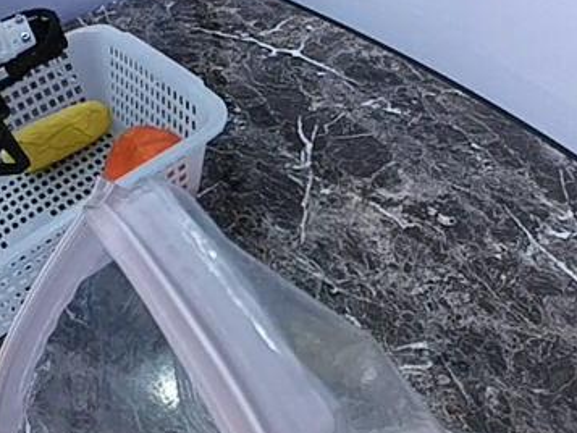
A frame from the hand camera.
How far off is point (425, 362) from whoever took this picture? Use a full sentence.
The depth at point (425, 362) is 377 mm.
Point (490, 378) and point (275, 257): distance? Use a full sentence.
A string stretched from point (490, 378) to point (275, 257) would measure 193 mm.
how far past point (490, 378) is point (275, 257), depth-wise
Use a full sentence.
With point (490, 378) set to zero depth, point (275, 257) sits at 84 mm.
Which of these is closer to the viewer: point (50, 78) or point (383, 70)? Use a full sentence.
Comparing point (50, 78) and point (383, 70), the smaller distance from the camera belongs to point (50, 78).
